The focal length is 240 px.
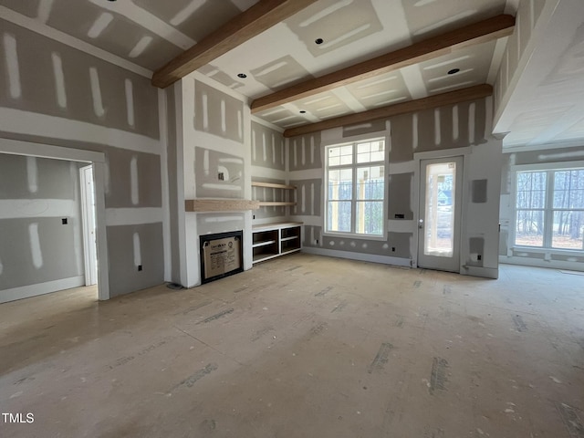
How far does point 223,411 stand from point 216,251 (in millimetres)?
2872

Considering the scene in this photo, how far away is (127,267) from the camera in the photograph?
140 inches

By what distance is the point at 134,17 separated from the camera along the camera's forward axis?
2.63 metres

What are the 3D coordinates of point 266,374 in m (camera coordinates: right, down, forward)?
(-0.20, 1.21, 1.86)

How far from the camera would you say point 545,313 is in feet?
9.40

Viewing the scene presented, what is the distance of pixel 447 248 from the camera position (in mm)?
4691

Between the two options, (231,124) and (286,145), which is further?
(286,145)

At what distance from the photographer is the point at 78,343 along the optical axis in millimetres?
2287

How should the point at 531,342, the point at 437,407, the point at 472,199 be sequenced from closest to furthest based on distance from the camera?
the point at 437,407 < the point at 531,342 < the point at 472,199

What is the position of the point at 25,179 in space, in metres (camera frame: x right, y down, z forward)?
(-3.70, -0.55, 3.30)

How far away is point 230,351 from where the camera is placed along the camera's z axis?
7.02 feet

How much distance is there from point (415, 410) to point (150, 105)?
4.81 metres

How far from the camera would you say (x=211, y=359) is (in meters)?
2.03

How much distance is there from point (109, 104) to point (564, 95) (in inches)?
222

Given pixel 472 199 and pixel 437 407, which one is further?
pixel 472 199

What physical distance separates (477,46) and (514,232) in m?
4.47

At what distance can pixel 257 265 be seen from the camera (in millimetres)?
5133

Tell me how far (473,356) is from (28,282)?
17.8 feet

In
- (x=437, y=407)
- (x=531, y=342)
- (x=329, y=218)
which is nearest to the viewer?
(x=437, y=407)

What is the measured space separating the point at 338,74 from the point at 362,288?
3.35 metres

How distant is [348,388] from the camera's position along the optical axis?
172 centimetres

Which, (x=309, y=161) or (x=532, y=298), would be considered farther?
(x=309, y=161)

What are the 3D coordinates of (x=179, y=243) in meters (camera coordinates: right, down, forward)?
(-1.79, 0.39, 3.80)
